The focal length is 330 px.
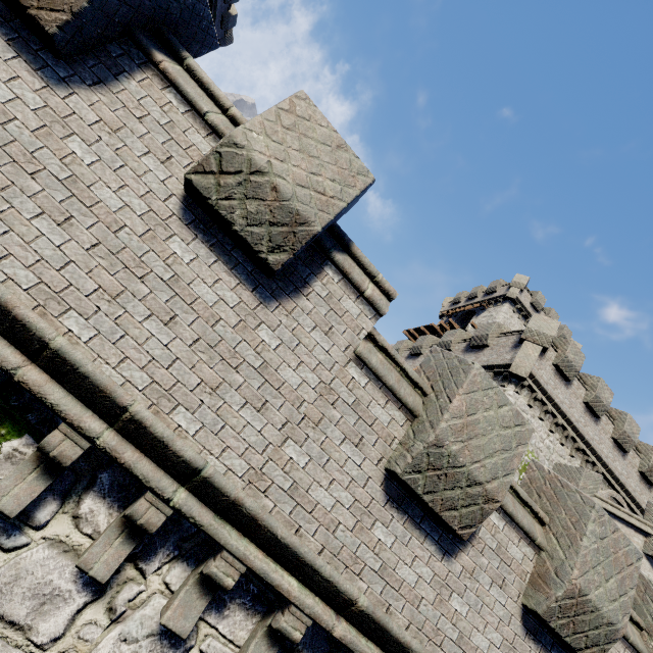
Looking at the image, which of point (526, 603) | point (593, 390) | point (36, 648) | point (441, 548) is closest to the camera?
point (36, 648)

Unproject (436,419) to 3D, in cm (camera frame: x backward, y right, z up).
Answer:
(-405, 136, -116)

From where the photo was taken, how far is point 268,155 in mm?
3518

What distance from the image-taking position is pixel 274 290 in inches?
152

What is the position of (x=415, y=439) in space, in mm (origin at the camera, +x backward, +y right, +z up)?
(-4047, 1107, -1397)

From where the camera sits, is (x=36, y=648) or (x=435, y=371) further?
(x=435, y=371)

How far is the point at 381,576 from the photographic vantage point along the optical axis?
12.6 feet

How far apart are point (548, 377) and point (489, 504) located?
53.7 ft

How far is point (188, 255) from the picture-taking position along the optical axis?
352cm

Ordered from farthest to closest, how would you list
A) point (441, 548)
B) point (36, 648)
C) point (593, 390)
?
1. point (593, 390)
2. point (441, 548)
3. point (36, 648)

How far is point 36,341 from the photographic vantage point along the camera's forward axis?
9.46 ft

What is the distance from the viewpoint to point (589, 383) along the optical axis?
18.6 m

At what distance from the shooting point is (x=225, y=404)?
343cm

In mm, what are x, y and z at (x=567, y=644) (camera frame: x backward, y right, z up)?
(-4539, 3355, -4418)

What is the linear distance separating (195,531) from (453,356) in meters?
4.01

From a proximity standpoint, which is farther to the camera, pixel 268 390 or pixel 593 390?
pixel 593 390

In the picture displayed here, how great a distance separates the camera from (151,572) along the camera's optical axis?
11.0ft

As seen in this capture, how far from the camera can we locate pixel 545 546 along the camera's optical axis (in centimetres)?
487

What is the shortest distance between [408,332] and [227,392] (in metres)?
40.2

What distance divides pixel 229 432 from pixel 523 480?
18.1 ft

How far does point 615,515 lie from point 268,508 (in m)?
17.9

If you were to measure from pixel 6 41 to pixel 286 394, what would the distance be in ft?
14.6

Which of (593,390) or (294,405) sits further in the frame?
(593,390)
